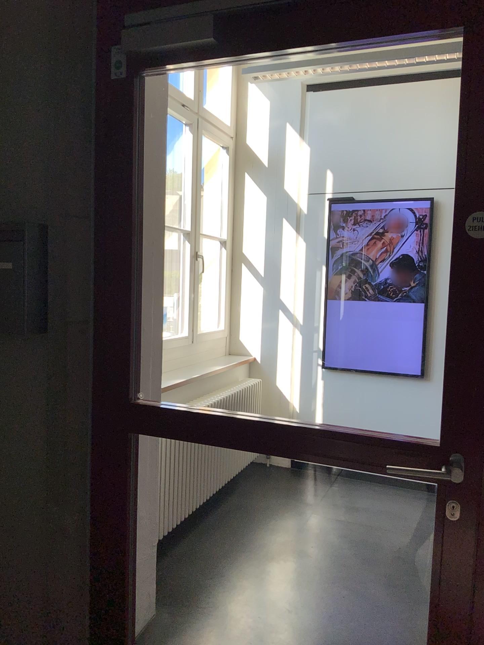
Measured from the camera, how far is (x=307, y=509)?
346cm

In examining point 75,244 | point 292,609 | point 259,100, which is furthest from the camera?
point 259,100

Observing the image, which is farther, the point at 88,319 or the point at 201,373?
the point at 201,373

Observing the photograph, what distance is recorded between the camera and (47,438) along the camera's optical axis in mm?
1614

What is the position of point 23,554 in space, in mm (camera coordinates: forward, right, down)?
(1726, -706, 749)

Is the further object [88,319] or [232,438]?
[88,319]

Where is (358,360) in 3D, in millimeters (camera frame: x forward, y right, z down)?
(3973, 847, 293)

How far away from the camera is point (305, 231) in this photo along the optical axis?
161 inches

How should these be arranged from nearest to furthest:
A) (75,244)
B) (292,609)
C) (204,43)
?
(204,43) < (75,244) < (292,609)

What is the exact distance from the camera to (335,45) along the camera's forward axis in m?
1.30

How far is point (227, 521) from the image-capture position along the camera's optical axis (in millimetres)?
3279

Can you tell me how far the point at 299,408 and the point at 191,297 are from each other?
1.20m

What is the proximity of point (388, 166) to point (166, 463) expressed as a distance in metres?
2.55

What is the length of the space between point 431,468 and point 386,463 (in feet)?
0.33

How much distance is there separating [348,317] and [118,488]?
269 centimetres

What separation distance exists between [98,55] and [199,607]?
2247 mm

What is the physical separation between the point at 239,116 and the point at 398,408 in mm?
2524

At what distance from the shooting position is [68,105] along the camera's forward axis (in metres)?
1.52

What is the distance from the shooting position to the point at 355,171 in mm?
3936

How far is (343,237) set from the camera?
3.98m

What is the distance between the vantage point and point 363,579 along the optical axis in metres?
2.69

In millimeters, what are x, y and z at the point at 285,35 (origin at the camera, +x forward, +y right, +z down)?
(1343, 104, -711)
